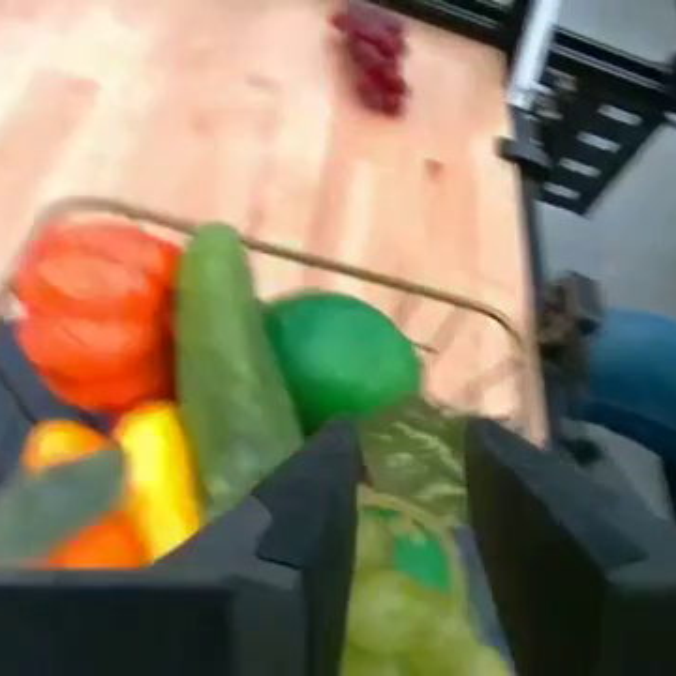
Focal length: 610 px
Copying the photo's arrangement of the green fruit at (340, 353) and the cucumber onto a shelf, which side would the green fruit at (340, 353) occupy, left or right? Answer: Right.
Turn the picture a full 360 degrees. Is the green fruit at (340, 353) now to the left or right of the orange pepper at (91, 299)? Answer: Right.
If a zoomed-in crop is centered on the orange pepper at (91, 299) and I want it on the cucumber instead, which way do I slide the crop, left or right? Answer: Right.
